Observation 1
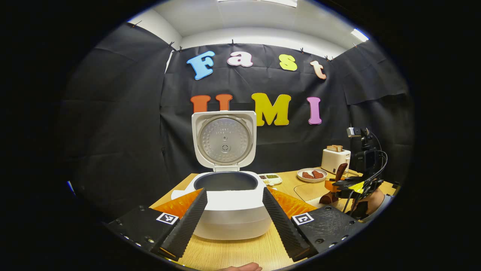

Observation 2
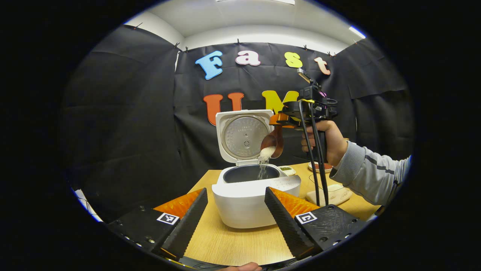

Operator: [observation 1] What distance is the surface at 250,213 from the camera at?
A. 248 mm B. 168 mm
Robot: B. 168 mm
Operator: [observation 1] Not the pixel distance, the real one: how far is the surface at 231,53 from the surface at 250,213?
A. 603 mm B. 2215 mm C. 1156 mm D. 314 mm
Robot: C. 1156 mm
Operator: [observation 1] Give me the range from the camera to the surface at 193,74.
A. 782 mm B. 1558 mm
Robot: A. 782 mm
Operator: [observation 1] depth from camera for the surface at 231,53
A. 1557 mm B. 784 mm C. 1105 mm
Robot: B. 784 mm
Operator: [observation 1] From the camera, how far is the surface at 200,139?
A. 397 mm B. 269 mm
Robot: A. 397 mm
